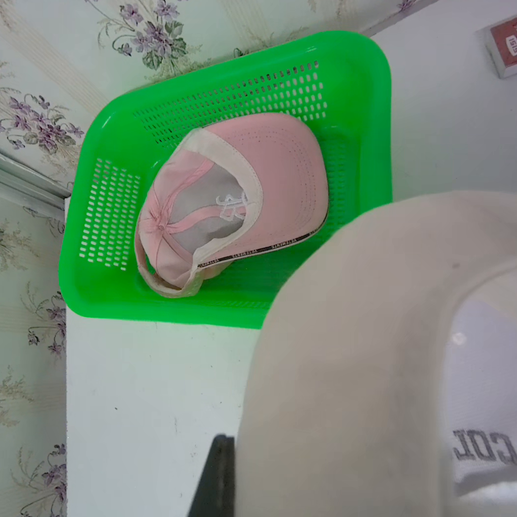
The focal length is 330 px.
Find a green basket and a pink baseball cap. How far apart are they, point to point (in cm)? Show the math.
Green basket: pixel (321, 78), depth ≈ 34.3 cm
Pink baseball cap: pixel (236, 199), depth ≈ 41.1 cm
Offset across the image ≈ 13.9 cm
Depth offset = 41.1 - 34.3 = 6.8 cm
Distance = sqrt(offset across the image^2 + depth offset^2) = sqrt(13.9^2 + 6.8^2) = 15.5 cm
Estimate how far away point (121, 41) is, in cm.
40.5
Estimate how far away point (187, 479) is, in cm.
37.8
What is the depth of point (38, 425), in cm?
49.4
